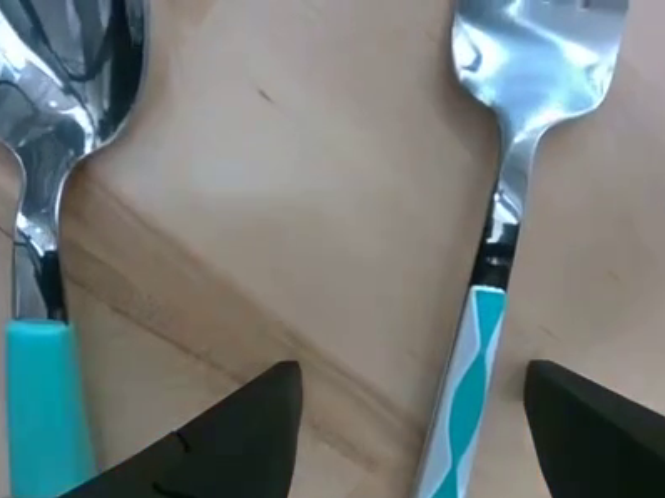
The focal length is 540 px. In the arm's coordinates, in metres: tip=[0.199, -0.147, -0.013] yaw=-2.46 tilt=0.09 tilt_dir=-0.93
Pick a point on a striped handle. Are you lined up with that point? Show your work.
Striped handle: at (485, 336)
Going straight down, the gripper lands at: (427, 392)
Gap right in the image ≈ 0.010 m
Gap up in the image ≈ 0.014 m
Image right, in the arm's axes = (cos(yaw), sin(yaw)) = (cos(-2.46), sin(-2.46)) = (-0.777, -0.630)
Image up, in the arm's axes = (-sin(yaw), cos(yaw)) = (0.630, -0.777)
Move = gap right × image right + gap up × image up = 0.010 × (-0.777, -0.630) + 0.014 × (0.630, -0.777) = (0.001, -0.017) m
Goal = tip + move = (0.199, -0.147) + (0.001, -0.017) = (0.200, -0.164) m
Distance to move = √(0.001² + (-0.017)²) = 0.017 m
Lined up (within 0.02 m)? 0.017 < 0.02, so yes
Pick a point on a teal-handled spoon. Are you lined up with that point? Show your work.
Teal-handled spoon: at (44, 201)
Going straight down, the gripper lands at: (427, 392)
Gap right in the image ≈ -0.067 m
Gap up in the image ≈ 0.039 m
Image right, in the arm's axes = (cos(yaw), sin(yaw)) = (cos(-2.46), sin(-2.46)) = (-0.777, -0.630)
Image up, in the arm's axes = (-sin(yaw), cos(yaw)) = (0.630, -0.777)
Move = gap right × image right + gap up × image up = -0.067 × (-0.777, -0.630) + 0.039 × (0.630, -0.777) = (0.077, 0.012) m
Goal = tip + move = (0.199, -0.147) + (0.077, 0.012) = (0.276, -0.135) m
Distance to move = √(0.077² + 0.012²) = 0.078 m
Lined up (within 0.02 m)? 0.078 ≥ 0.02, so no
